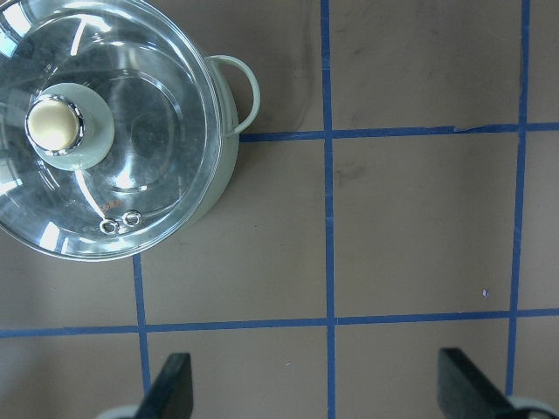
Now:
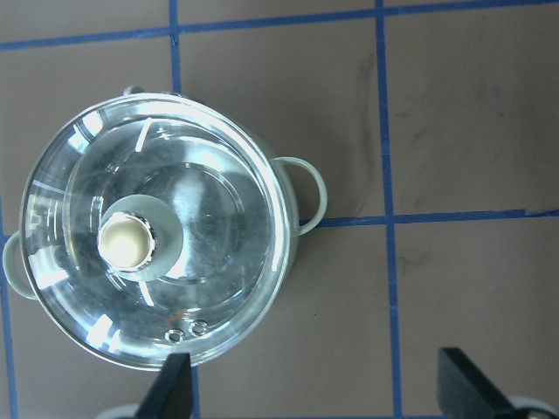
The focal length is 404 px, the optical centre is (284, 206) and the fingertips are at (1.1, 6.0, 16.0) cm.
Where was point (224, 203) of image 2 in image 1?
[164, 111]
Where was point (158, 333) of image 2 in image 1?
[92, 224]
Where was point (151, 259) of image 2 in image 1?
[79, 145]
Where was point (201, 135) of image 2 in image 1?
[137, 40]
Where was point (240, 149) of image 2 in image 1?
[172, 44]
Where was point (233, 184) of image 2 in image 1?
[170, 89]
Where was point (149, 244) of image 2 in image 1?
[77, 129]
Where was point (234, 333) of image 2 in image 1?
[170, 226]
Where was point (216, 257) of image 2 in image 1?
[157, 166]
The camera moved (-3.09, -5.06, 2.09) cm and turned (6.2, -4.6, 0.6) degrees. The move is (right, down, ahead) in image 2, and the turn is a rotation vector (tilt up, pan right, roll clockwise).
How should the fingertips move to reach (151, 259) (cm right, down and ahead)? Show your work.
In image 1: (79, 145)
Lens distortion: small
Without the rotation = (79, 145) rotated by (-6.2, 4.6, -0.6) degrees = (120, 192)
Parallax in y = 192 - 259 = -67 px
Pixels from centre = 192 - 206 = -14 px
Depth = (focal length · move down - pixels from centre · move ahead) / parallax = (404 · (-5.06) - (-14) · 2.09) / (-67) = (-2044.24 - (-29.26)) / (-67) = -2014.98 / (-67) = 30.1 cm
Right of the camera = (x - centre x) · depth / focal length = (151 - 284) · 30.1 / 404 = -9.9 cm
Down from the camera = (y - centre y) · depth / focal length = (259 - 206) · 30.1 / 404 = 3.9 cm
From the fingertips = (right, down, depth) - fingertips = (-9.9, 3.9, 30.1) - (1.1, 6.0, 16.0) = (-11.0, -2.1, 14.1) cm
Would closing now pinch that exact spot? no
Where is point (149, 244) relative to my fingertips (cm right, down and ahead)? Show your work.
In image 1: (77, 129)
Lens distortion: small
Without the rotation = (77, 129) rotated by (-6.2, 4.6, -0.6) degrees = (118, 177)
Parallax in y = 177 - 244 = -67 px
Pixels from centre = 177 - 206 = -29 px
Depth = (focal length · move down - pixels from centre · move ahead) / parallax = (404 · (-5.06) - (-29) · 2.09) / (-67) = (-2044.24 - (-60.61)) / (-67) = -1983.63 / (-67) = 29.6 cm
Right of the camera = (x - centre x) · depth / focal length = (149 - 284) · 29.6 / 404 = -9.9 cm
Down from the camera = (y - centre y) · depth / focal length = (244 - 206) · 29.6 / 404 = 2.8 cm
From the fingertips = (right, down, depth) - fingertips = (-9.9, 2.8, 29.6) - (1.1, 6.0, 16.0) = (-11.0, -3.2, 13.6) cm
Would closing now pinch that exact spot? no
